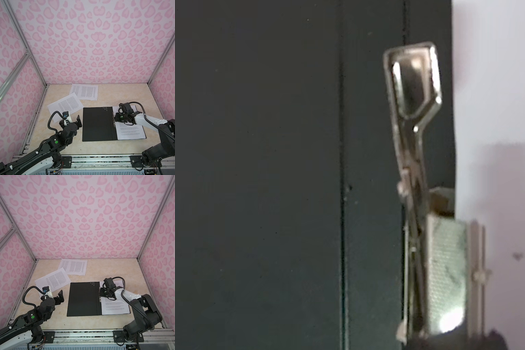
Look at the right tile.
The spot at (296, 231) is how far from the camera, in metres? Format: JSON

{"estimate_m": 0.15}

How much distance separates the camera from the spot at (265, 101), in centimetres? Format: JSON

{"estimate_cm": 15}

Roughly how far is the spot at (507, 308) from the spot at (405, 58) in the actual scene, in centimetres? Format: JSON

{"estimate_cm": 6}

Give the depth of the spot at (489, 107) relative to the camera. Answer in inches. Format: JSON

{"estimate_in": 4}

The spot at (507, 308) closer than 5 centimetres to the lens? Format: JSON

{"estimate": false}

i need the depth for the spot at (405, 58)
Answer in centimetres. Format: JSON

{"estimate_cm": 11}

